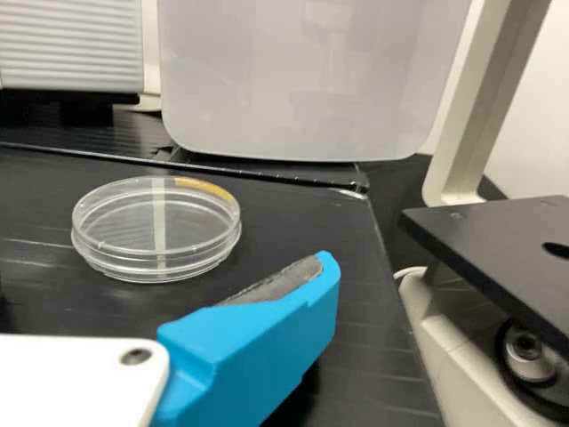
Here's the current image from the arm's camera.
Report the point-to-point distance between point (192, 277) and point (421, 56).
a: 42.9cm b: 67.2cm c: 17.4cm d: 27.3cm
d
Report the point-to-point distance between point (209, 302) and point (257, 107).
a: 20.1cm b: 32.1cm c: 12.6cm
a
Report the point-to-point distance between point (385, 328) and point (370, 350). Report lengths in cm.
1.8cm
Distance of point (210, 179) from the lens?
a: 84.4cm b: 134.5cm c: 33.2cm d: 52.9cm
c
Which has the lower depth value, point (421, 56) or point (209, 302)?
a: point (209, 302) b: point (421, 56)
a
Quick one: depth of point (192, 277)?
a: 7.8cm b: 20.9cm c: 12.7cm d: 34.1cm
b
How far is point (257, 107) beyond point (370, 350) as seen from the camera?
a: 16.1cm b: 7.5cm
a
